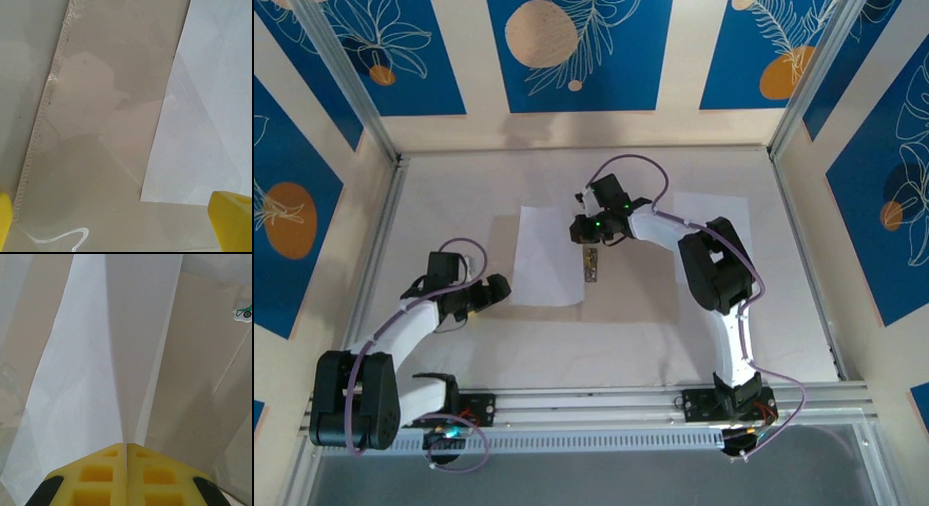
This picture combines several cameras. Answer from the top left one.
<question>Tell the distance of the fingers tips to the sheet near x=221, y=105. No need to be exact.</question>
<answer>Something like 12 cm.</answer>
